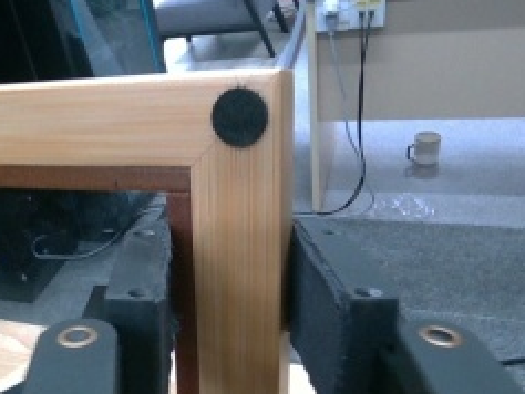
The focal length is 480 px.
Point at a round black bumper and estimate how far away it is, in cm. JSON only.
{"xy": [238, 118], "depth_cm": 8.3}
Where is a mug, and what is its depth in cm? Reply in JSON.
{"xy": [424, 149], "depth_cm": 172.8}
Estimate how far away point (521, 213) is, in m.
1.454
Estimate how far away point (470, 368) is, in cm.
6.3
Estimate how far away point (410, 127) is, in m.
1.870
